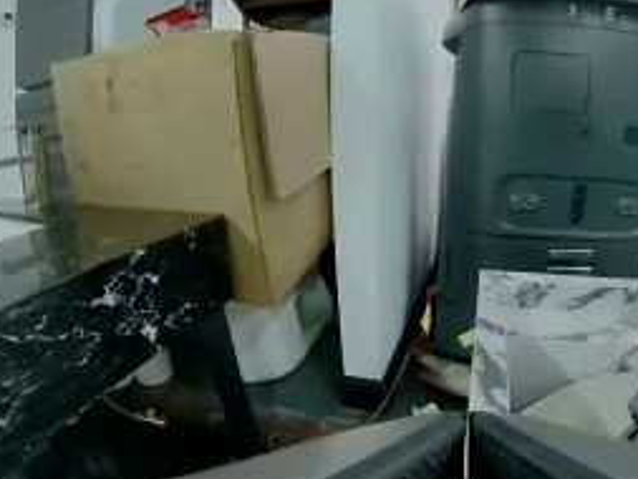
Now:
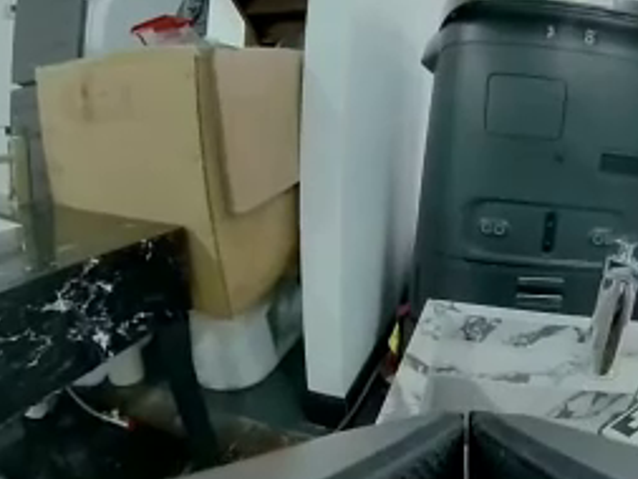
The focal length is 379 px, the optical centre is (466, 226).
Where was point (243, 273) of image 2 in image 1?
[283, 259]
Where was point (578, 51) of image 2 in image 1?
[599, 28]
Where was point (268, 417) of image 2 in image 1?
[305, 405]
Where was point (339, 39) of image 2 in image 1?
[367, 21]
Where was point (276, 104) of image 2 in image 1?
[312, 88]
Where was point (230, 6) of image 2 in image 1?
[228, 0]
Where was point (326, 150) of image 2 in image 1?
[358, 133]
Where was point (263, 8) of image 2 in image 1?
[262, 1]
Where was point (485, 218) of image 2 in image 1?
[515, 193]
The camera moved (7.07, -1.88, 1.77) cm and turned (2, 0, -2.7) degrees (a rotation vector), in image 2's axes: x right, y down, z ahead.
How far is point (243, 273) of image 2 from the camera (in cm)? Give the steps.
Same point in image 1: (283, 259)
Lens distortion: too large to triangulate
Depth by eye ~ 65.2 cm
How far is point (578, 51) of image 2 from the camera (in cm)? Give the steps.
Same point in image 1: (599, 28)
Lens distortion: too large to triangulate
Depth by eye ~ 73.2 cm
